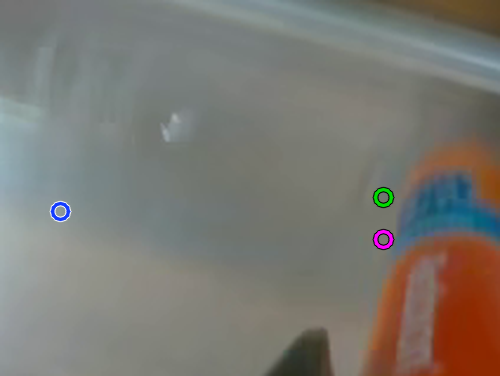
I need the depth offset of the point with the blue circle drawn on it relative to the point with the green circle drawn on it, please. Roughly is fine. 4 centimetres
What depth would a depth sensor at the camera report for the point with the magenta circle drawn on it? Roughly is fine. 28 centimetres
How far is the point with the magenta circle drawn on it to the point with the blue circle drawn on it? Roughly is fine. 13 centimetres
